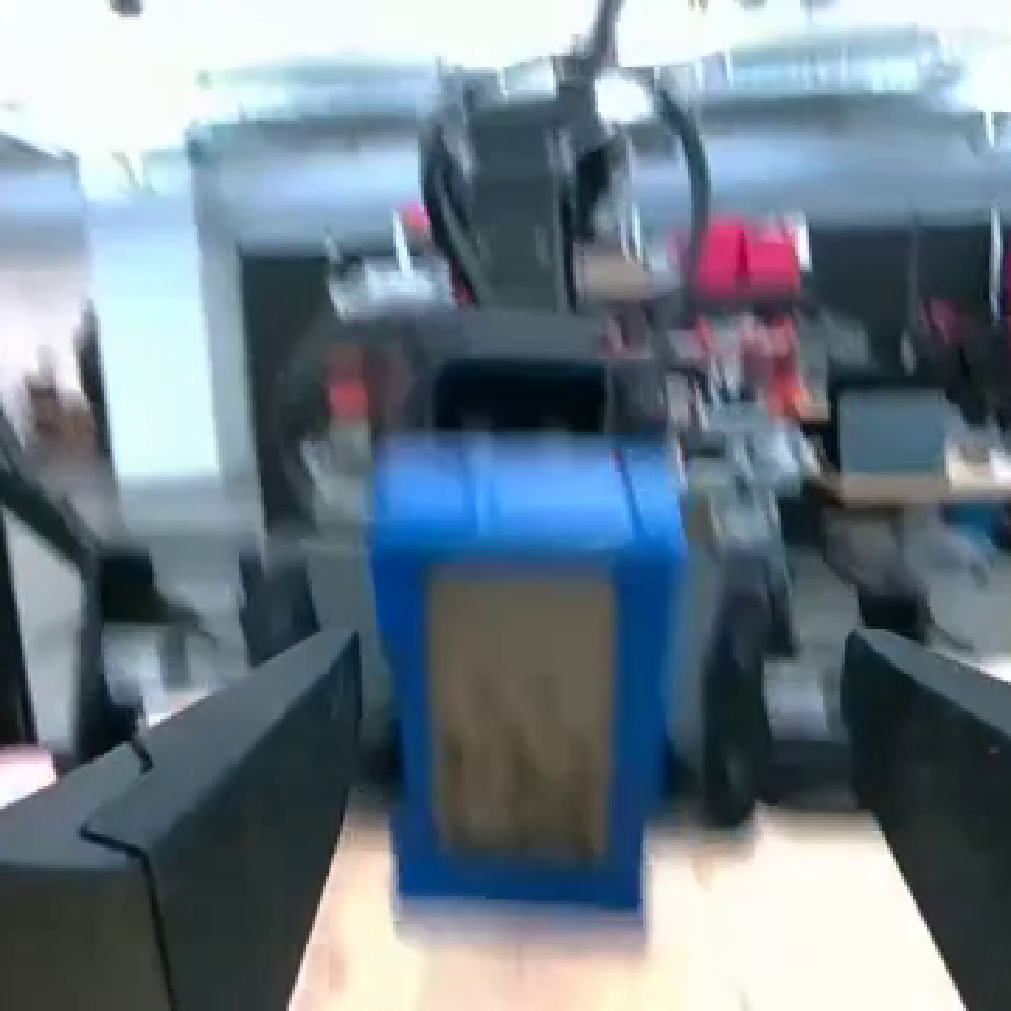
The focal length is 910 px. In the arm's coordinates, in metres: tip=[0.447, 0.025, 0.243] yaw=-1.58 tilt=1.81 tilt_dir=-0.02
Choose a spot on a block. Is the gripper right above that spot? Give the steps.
Block: at (523, 675)
Spot straight below the gripper: (600, 695)
Error right in the image ~ -0.009 m
Error up in the image ~ -0.002 m
Image right, in the arm's axes = (cos(yaw), sin(yaw)) = (cos(-1.58), sin(-1.58)) = (-0.009, -1.000)
Image up, in the arm's axes = (-sin(yaw), cos(yaw)) = (1.000, -0.009)
Move = error right * image right + error up * image up = -0.009 * (-0.009, -1.000) + (-0.002) * (1.000, -0.009) = (-0.002, 0.009) m
Goal = tip + move = (0.447, 0.025) + (-0.002, 0.009) = (0.445, 0.034) m
Length of the move = sqrt((-0.002)**2 + 0.009**2) = 0.009 m
Lined up (within 0.02 m)? 0.009 < 0.02, so yes
